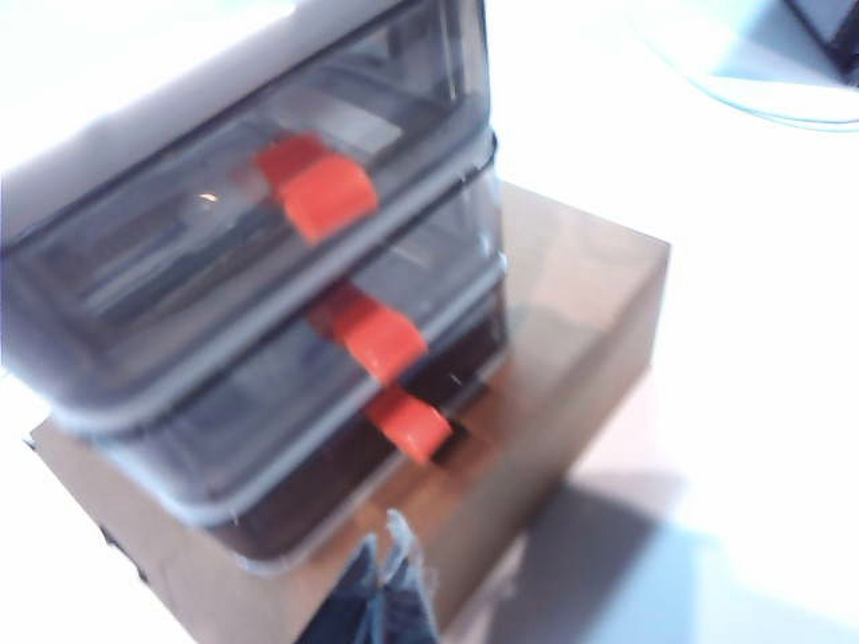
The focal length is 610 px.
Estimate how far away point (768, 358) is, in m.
0.321
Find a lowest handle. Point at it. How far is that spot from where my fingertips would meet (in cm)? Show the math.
Where the fingertips would meet: at (381, 567), depth ≈ 9.5 cm
Lowest handle: at (410, 423), depth ≈ 19.3 cm
Forward = object depth - fingertip depth = 19.3 - 9.5 = 9.8 cm
Right of the fingertips ≈ -0.1 cm
Down from the fingertips ≈ -0.6 cm
Straight-line distance = sqrt(forward^2 + right^2 + down^2) = sqrt(9.8^2 + (-0.1)^2 + (-0.6)^2) = 9.8 cm
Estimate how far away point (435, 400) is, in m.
0.216
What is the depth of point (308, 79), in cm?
11.4
